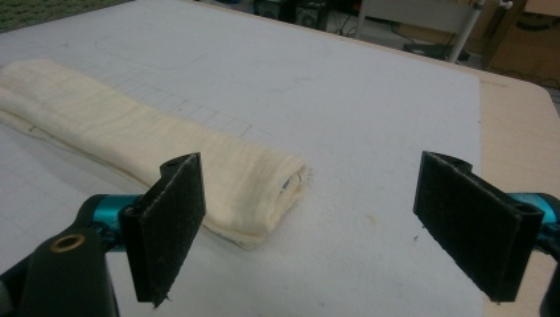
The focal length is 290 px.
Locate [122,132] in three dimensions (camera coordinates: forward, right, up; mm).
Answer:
(218, -120, 19)

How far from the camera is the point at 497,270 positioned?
6.7cm

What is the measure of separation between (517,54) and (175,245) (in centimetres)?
240.9

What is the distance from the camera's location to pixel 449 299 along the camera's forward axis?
161mm

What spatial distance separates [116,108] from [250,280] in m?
0.182

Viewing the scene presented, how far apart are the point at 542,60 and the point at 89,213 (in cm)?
246.6

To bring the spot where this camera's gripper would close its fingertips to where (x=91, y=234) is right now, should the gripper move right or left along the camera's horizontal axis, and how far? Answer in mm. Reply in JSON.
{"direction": "left", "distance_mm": 49}

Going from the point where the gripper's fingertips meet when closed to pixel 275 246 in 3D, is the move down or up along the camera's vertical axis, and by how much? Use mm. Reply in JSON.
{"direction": "down", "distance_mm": 48}

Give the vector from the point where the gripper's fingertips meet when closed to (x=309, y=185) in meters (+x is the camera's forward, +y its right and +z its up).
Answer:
(0.104, 0.014, -0.014)

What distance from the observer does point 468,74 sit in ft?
1.253

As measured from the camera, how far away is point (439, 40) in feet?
7.036

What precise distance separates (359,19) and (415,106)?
5.624 feet

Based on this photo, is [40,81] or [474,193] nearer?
[474,193]

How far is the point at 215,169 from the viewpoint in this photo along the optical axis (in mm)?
203

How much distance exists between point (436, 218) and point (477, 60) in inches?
99.55

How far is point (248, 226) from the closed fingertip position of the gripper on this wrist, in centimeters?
7.2

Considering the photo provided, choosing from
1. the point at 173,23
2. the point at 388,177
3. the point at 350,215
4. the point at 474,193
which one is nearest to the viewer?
the point at 474,193

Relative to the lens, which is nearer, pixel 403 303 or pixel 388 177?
pixel 403 303

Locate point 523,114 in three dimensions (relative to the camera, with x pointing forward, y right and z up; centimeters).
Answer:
(33.1, 28.4, 5.1)

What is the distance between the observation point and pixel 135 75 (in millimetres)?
322

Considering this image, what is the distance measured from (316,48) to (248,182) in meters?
0.290

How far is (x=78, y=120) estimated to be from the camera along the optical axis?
0.223 metres

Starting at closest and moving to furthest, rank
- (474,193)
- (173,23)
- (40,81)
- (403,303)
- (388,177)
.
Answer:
(474,193) → (403,303) → (388,177) → (40,81) → (173,23)

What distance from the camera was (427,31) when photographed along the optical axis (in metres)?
2.206

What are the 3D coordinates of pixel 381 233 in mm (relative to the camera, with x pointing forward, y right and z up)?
(190, 67, -50)

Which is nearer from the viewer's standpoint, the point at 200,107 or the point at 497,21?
the point at 200,107

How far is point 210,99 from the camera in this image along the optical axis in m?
0.296
